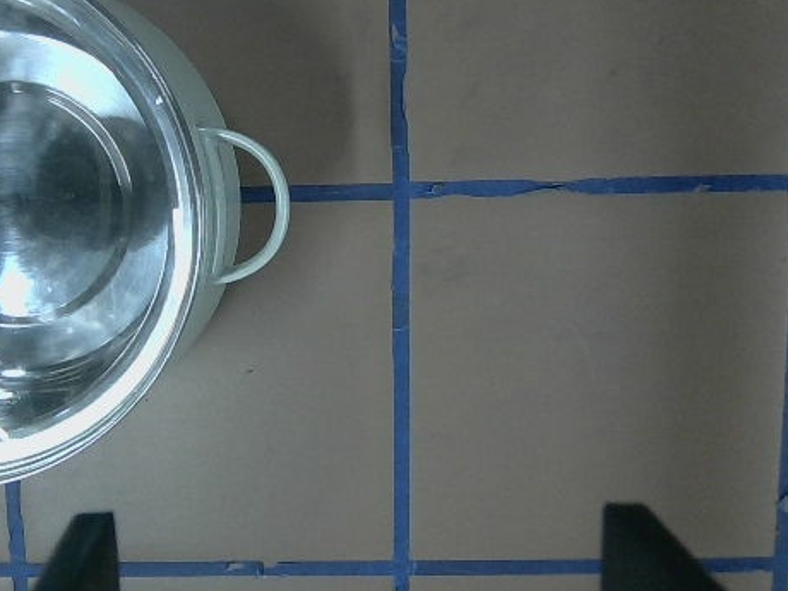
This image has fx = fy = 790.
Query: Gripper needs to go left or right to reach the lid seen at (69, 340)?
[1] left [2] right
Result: 1
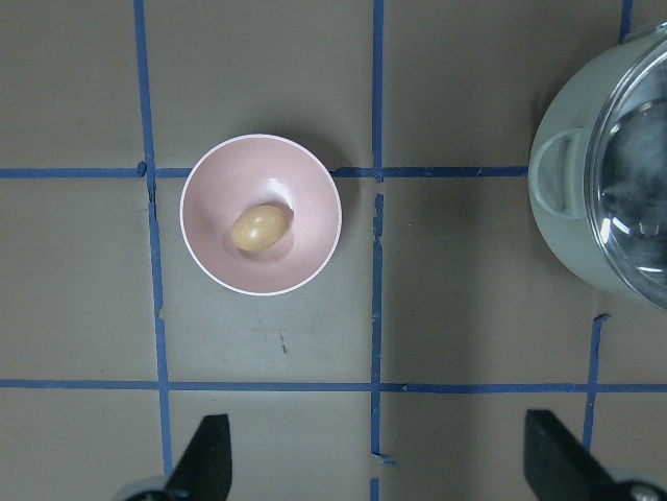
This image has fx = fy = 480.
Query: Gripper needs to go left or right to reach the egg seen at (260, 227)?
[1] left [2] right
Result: 1
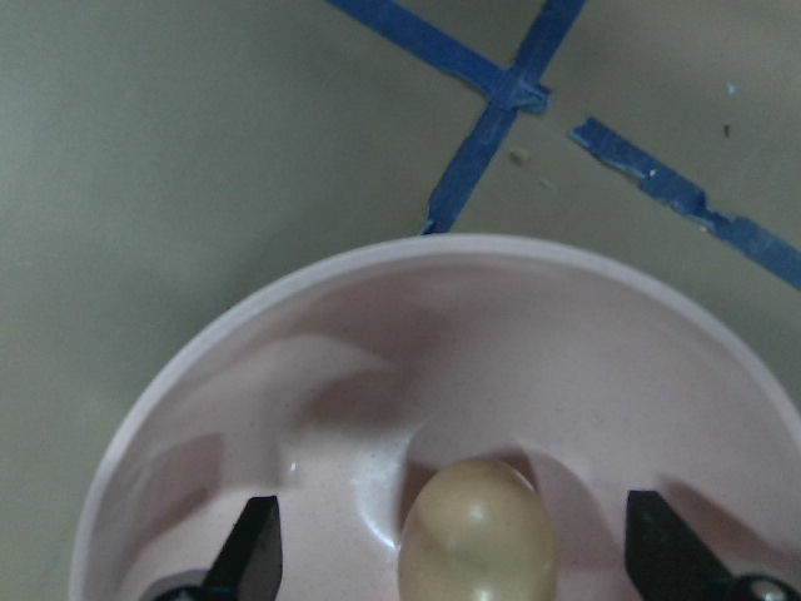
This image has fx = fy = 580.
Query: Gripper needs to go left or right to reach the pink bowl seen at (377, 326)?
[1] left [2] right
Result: 1
